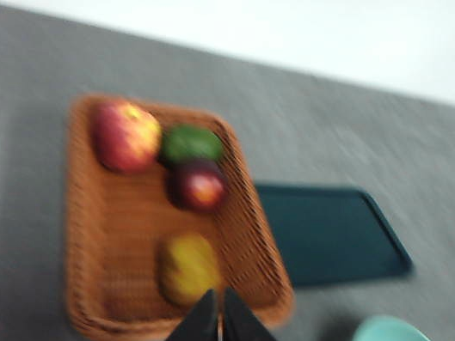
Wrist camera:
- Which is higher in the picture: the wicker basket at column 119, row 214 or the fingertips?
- The wicker basket at column 119, row 214 is higher in the picture.
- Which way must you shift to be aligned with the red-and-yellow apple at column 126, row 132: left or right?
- Left!
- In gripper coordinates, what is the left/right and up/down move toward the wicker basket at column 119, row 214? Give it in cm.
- Shift 10.8cm to the left and 8.2cm down.
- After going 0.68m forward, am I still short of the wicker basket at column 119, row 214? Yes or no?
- No.
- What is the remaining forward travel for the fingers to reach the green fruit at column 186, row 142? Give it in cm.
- Approximately 35.0cm.
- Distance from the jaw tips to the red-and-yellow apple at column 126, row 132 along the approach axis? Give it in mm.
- The red-and-yellow apple at column 126, row 132: 306mm.
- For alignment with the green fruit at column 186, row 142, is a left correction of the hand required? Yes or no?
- Yes.
